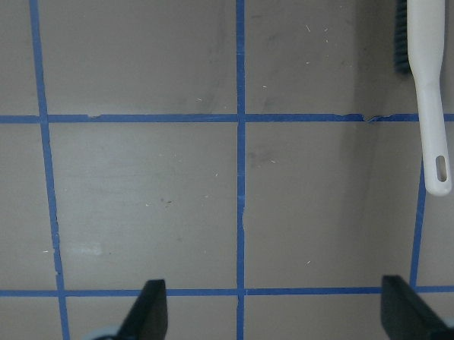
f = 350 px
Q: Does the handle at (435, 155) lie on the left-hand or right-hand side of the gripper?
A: right
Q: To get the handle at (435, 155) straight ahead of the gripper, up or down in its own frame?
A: up
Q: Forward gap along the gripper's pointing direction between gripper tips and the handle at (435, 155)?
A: 8.5 in
